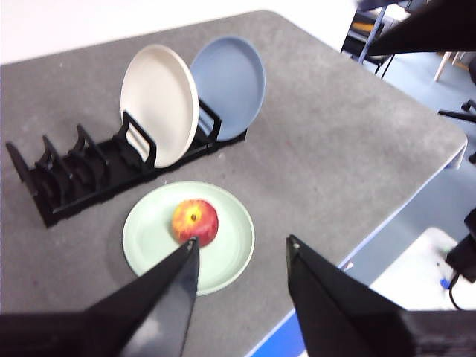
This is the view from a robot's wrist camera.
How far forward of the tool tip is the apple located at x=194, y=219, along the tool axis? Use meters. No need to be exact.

0.33

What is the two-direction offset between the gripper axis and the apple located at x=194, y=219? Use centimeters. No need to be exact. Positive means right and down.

(-7, 16)

